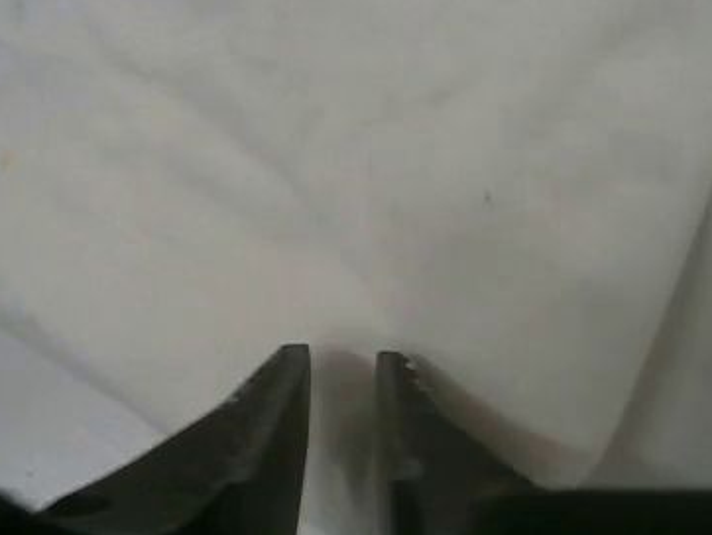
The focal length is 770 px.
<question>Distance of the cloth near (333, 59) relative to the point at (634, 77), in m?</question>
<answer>~0.061 m</answer>
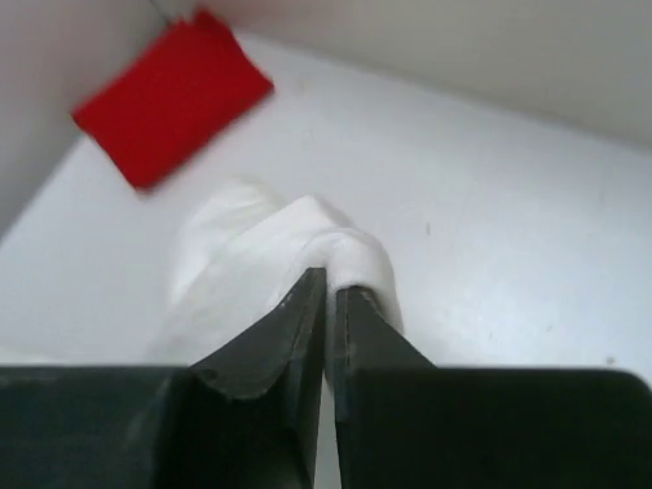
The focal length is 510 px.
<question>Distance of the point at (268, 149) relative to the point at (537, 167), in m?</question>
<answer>~0.332 m</answer>
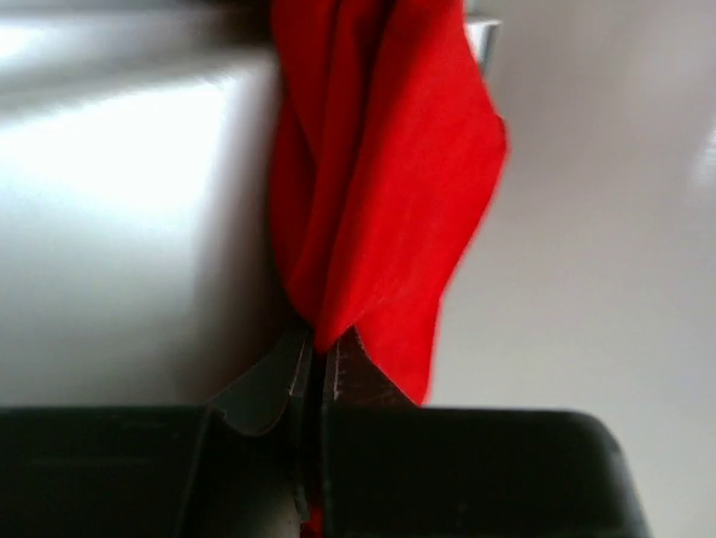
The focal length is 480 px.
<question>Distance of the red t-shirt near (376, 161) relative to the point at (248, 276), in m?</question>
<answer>~0.047 m</answer>
